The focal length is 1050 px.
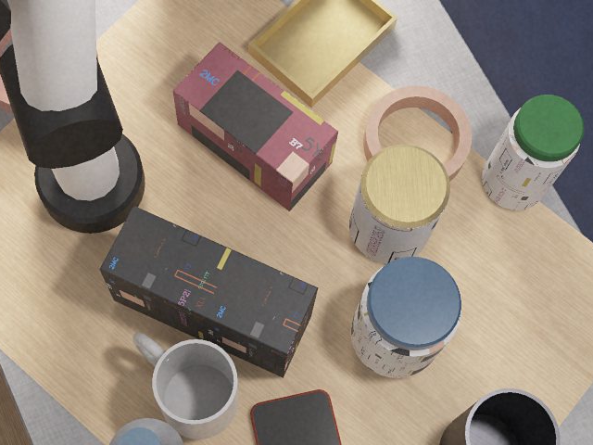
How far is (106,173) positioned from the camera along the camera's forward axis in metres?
0.89

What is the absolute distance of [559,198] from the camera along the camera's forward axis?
98.4cm

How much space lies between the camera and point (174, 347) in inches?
32.66

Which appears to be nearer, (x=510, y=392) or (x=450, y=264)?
(x=510, y=392)

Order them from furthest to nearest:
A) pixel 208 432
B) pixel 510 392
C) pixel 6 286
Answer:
pixel 6 286, pixel 208 432, pixel 510 392

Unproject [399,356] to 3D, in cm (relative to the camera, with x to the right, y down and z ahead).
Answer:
(8.2, 10.6, 83.4)

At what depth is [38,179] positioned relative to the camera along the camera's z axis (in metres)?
0.93

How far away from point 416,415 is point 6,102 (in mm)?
466

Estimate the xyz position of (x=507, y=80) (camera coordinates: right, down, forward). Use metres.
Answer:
(0.311, -0.210, 1.557)

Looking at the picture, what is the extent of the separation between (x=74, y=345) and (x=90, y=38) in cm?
32.6

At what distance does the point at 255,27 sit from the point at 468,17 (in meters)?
0.65

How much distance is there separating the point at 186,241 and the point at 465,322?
26.7 centimetres

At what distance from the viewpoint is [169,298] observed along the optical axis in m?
0.83

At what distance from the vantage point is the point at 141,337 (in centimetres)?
84.6

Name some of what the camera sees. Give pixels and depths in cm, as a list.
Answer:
- can (398, 202): 85.7 cm
- jar (533, 151): 85.8 cm

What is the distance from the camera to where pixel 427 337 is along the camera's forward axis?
32.00 inches

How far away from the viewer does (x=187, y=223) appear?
3.144ft
